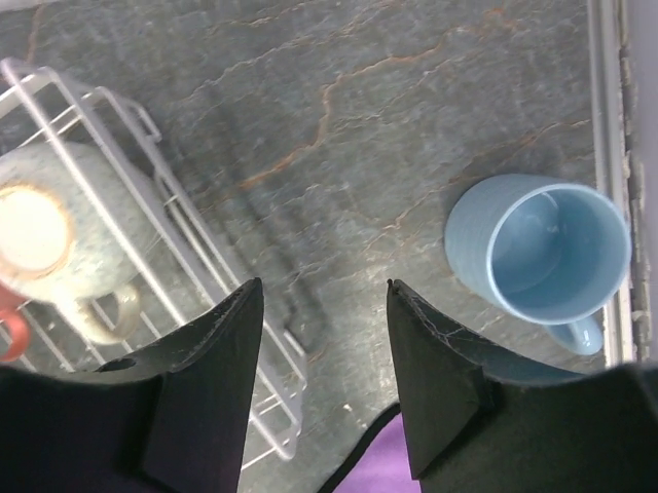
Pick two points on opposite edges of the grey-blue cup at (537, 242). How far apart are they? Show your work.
Real span ≈ 12.1 cm
Opposite edges: (461, 197), (615, 290)
Apparent span = √((615 - 461)² + (290 - 197)²) = 180 px
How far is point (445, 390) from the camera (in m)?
0.079
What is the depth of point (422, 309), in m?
0.113
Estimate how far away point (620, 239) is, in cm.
25.1
